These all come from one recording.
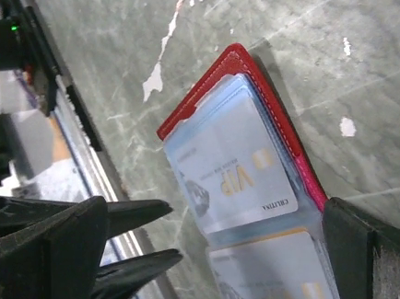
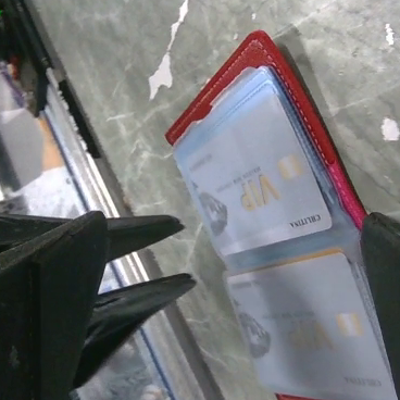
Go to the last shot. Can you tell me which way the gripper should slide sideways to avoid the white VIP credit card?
left
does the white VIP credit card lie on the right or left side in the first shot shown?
right
